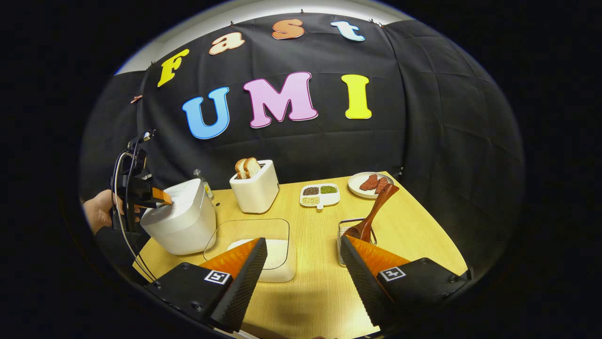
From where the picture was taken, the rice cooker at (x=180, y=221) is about 0.288 m away.
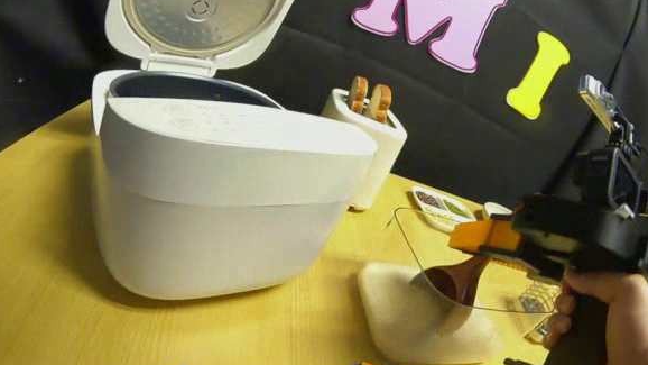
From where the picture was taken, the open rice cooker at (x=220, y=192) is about 0.219 m away.
